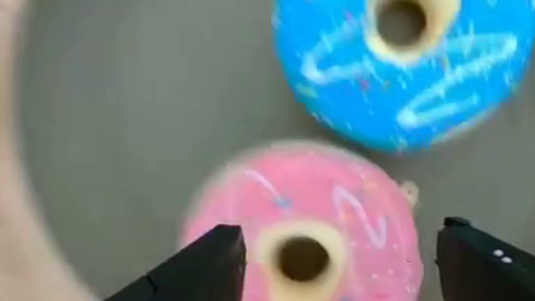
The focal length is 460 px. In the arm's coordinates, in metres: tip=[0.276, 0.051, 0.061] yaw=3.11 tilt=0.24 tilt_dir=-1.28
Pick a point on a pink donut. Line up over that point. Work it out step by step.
Pink donut: pixel (291, 183)
Where the gripper would land: (338, 201)
Error right in the image ≈ -0.014 m
Error up in the image ≈ 0.006 m
Image right, in the arm's axes = (cos(yaw), sin(yaw)) = (cos(3.11), sin(3.11)) = (-1.000, 0.032)
Image up, in the arm's axes = (-sin(yaw), cos(yaw)) = (-0.032, -1.000)
Move = error right × image right + error up × image up = -0.014 × (-1.000, 0.032) + 0.006 × (-0.032, -1.000) = (0.014, -0.006) m
Goal = tip + move = (0.276, 0.051) + (0.014, -0.006) = (0.290, 0.045) m
Length of the move = √(0.014² + (-0.006)²) = 0.015 m
Lined up before moving (within 0.02 m)? 0.015 < 0.02, so yes
